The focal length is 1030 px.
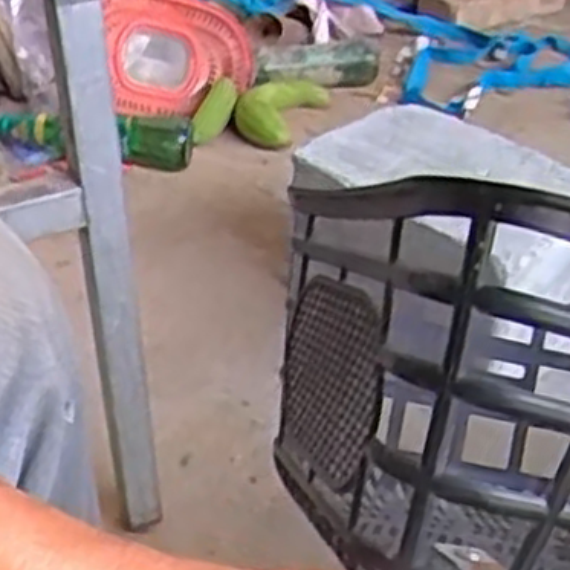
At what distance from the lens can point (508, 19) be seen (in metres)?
1.824

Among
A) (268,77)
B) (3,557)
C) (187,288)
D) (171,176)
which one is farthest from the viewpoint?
(268,77)

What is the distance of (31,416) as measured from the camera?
35.1 cm

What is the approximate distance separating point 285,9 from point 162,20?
0.289 metres

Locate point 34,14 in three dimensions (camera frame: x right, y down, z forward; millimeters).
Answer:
(-359, -387, 1475)

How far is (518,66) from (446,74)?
11.7 cm

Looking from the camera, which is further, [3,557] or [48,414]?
[48,414]

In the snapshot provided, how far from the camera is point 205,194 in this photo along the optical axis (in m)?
1.331

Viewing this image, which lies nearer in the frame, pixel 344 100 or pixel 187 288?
pixel 187 288

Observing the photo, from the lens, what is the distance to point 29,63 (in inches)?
57.49

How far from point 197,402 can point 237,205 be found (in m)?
0.367

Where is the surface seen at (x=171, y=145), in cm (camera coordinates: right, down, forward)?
(-14.8, -18.1, 135.0)

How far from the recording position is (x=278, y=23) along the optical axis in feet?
5.534

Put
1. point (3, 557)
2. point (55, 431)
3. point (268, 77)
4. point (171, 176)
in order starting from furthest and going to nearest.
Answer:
point (268, 77) > point (171, 176) > point (55, 431) > point (3, 557)

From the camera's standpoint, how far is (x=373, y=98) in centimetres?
157.4

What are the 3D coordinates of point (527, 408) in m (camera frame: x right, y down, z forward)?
(0.063, 0.032, 0.271)

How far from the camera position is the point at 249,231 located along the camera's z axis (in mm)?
1261

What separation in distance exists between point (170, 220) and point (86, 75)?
650 millimetres

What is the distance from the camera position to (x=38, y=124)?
137.7cm

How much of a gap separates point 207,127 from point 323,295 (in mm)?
1206

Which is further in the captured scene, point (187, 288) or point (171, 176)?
point (171, 176)

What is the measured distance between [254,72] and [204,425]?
703mm

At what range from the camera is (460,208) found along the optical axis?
0.870 ft
